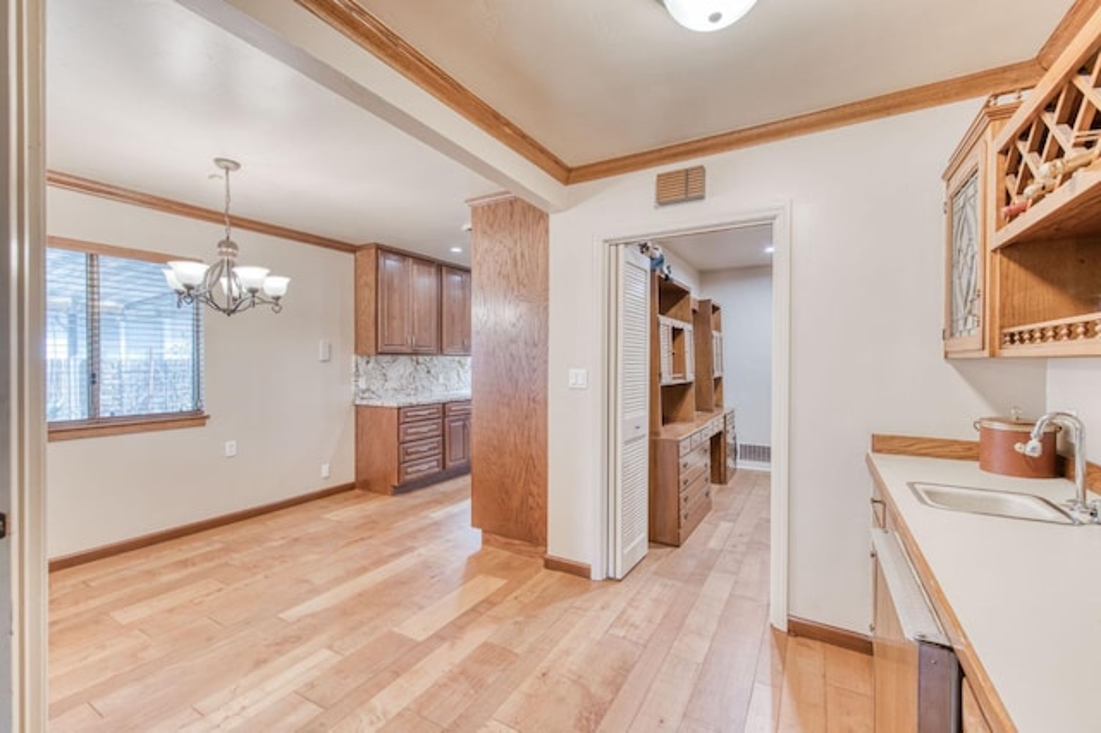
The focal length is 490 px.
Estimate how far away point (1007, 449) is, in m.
1.668
